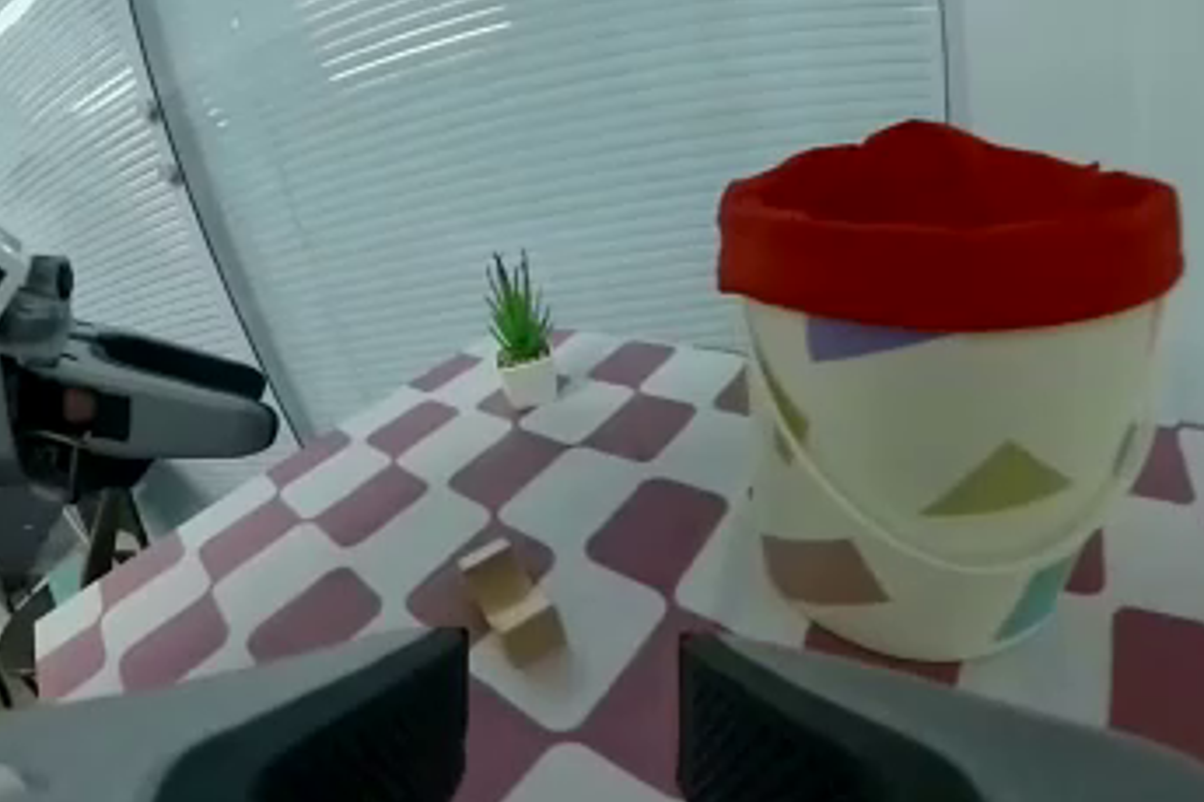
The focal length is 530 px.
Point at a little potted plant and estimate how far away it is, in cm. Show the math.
Pixel: (516, 306)
Edge pixels: (508, 266), (535, 403)
Size in the image = √((535 − 508)² + (403 − 266)²) = 140 px
Real size ≈ 12.5 cm
Distance = focal length × real size ÷ size in the image = 530 × 12.5 ÷ 140 = 47.3 cm
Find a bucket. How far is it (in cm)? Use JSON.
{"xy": [950, 299], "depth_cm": 13.0}
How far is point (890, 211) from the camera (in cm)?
25.4
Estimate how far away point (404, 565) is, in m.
0.33
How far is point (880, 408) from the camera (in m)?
0.16
